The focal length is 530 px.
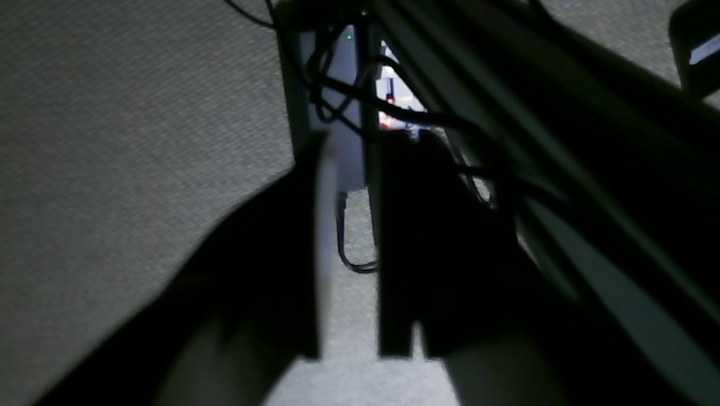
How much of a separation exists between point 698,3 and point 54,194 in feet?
3.107

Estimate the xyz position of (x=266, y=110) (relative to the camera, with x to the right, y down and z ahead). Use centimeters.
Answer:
(-12.8, -12.6, 73.3)

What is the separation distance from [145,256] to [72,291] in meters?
0.142

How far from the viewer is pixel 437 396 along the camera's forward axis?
108.0cm

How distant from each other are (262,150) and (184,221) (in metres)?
0.172

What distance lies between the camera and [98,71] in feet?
2.245

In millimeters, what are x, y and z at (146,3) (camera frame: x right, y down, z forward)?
(-258, -241, 649)

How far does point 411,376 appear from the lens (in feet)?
3.410

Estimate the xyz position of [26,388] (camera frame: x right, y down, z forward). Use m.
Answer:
(-0.608, 0.338, 0.958)

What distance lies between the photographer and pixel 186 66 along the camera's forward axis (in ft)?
2.269

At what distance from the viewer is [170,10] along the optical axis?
2.151 ft

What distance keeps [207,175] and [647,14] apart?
2.171ft

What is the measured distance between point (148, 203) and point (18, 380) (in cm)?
46.7

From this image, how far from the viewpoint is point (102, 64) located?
26.80 inches

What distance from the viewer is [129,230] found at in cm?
81.1

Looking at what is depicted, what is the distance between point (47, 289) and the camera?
0.852 m

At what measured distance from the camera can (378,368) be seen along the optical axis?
3.338ft

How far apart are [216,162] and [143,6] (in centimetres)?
22.1
